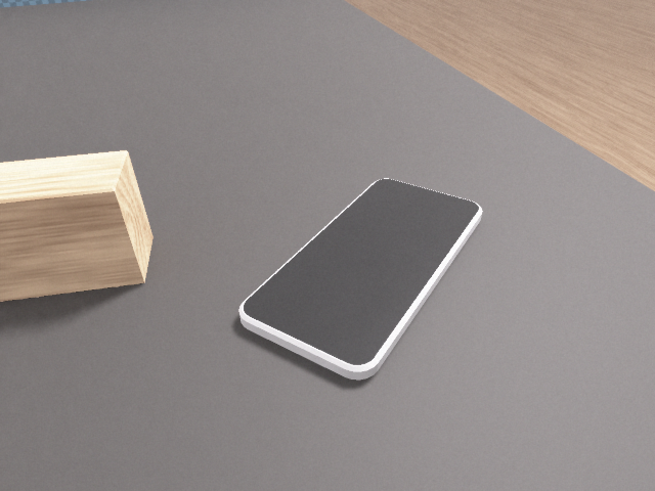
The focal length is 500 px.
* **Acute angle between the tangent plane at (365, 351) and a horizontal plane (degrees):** 0 deg
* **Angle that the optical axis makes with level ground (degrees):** 37 deg
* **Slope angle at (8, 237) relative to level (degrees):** 90 deg
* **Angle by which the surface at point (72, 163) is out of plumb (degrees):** 90 deg
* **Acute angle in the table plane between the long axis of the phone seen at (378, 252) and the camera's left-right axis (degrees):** 58 deg
